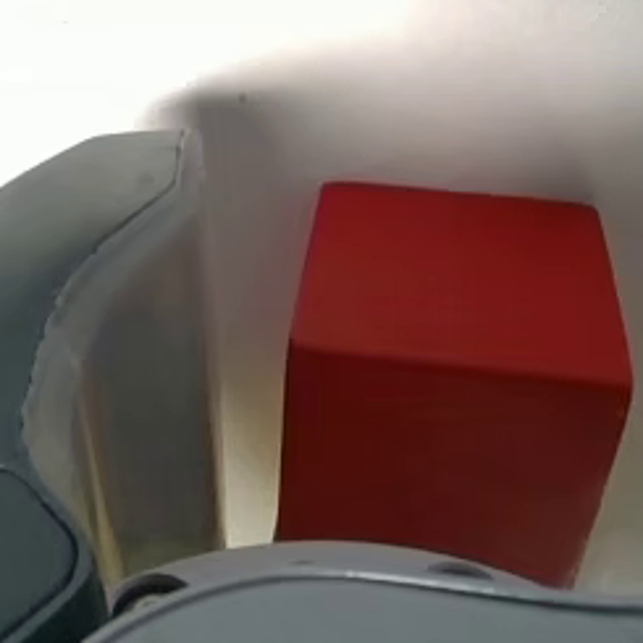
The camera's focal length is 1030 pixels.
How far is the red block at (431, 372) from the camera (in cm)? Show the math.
Physical size ≈ 3.8 cm
Edges: (289, 349), (625, 404)
Size in the image = √((625 − 289)² + (404 − 349)²) = 340 px
Depth = focal length × physical size ÷ size in the image = 1030 × 3.8 ÷ 340 = 11.5 cm
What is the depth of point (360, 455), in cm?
12.5
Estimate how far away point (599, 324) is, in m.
0.122
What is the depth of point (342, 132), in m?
0.149
